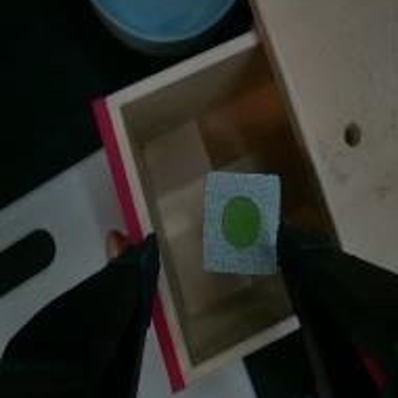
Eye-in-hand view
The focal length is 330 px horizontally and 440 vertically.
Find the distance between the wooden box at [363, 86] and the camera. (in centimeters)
16.0
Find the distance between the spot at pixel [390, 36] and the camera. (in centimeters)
16.3
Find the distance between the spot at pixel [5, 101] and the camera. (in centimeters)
25.1
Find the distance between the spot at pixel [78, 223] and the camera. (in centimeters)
24.7
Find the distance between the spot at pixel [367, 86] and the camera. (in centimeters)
16.0
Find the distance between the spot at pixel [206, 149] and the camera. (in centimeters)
25.4
